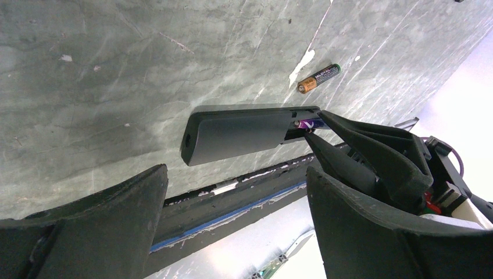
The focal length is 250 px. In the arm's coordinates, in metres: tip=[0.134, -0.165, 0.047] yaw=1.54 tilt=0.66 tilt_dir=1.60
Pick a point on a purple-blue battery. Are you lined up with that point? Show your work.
Purple-blue battery: at (314, 123)
Going straight down, the gripper lands at: (208, 140)
Gap right in the picture ~ 0.110 m
Gap up in the picture ~ -0.047 m (measured parallel to the ground, though from here the point appears above the landing spot)
Picture right, in the arm's axes = (cos(yaw), sin(yaw)) = (cos(1.54), sin(1.54)) = (0.031, 1.000)
Picture up, in the arm's axes = (-sin(yaw), cos(yaw)) = (-1.000, 0.031)
Move = gap right * picture right + gap up * picture up = 0.110 * (0.031, 1.000) + (-0.047) * (-1.000, 0.031) = (0.050, 0.109) m
New position = tip + move = (0.134, -0.165) + (0.050, 0.109) = (0.184, -0.056) m
Distance to move = sqrt(0.050**2 + 0.109**2) = 0.120 m
Lined up (within 0.02 m)? 0.120 >= 0.02, so no
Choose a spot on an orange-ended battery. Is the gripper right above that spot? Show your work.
Orange-ended battery: at (322, 75)
Going straight down, the gripper lands at: (208, 140)
Gap right in the picture ~ 0.113 m
Gap up in the picture ~ 0.003 m
Picture right, in the arm's axes = (cos(yaw), sin(yaw)) = (cos(1.54), sin(1.54)) = (0.031, 1.000)
Picture up, in the arm's axes = (-sin(yaw), cos(yaw)) = (-1.000, 0.031)
Move = gap right * picture right + gap up * picture up = 0.113 * (0.031, 1.000) + 0.003 * (-1.000, 0.031) = (0.001, 0.113) m
New position = tip + move = (0.134, -0.165) + (0.001, 0.113) = (0.135, -0.052) m
Distance to move = sqrt(0.001**2 + 0.113**2) = 0.113 m
Lined up (within 0.02 m)? 0.113 >= 0.02, so no
